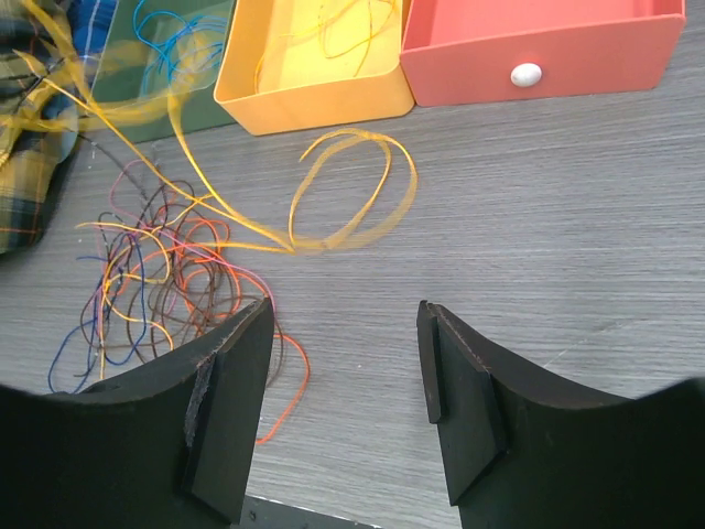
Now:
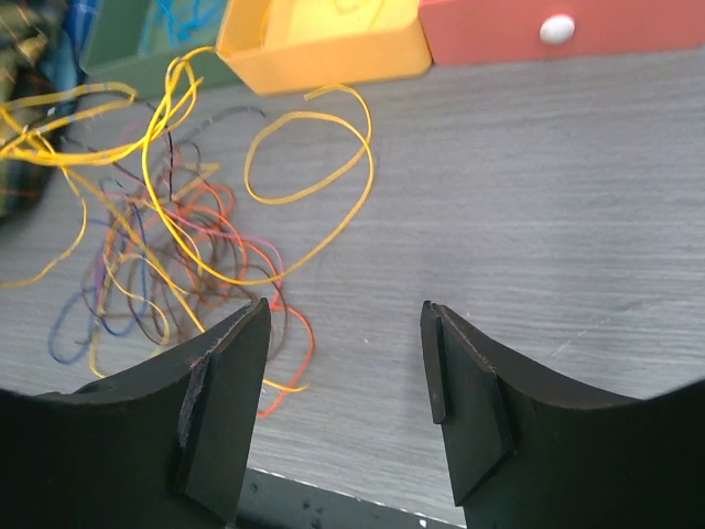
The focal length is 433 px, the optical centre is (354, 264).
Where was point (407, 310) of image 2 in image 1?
[398, 335]
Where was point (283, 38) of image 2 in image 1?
[276, 82]
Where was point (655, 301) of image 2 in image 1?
[628, 321]
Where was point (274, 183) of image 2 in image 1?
[269, 217]
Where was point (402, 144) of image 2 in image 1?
[389, 179]
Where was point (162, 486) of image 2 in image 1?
on the gripper
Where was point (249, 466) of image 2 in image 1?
[248, 491]
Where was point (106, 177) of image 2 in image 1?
[106, 214]
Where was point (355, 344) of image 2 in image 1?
[349, 370]
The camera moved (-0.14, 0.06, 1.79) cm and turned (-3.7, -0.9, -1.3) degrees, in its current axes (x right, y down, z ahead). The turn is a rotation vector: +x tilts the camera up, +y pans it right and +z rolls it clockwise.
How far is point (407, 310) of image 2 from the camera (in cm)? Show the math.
Same point in image 1: (398, 335)
Lens distortion: small
With the camera's turn undone = (398, 335) rotated by (3.7, 0.9, 1.3) degrees = (403, 308)
Parallax in x = 403 - 407 = -4 px, too small to triangulate
Depth by eye ≈ 31.4 cm
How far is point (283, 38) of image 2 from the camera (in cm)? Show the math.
Same point in image 1: (276, 82)
Lens distortion: small
With the camera's turn undone = (276, 82) rotated by (3.7, 0.9, 1.3) degrees = (285, 47)
Parallax in y = 47 - 38 = 9 px, too small to triangulate
Depth by eye ≈ 43.0 cm
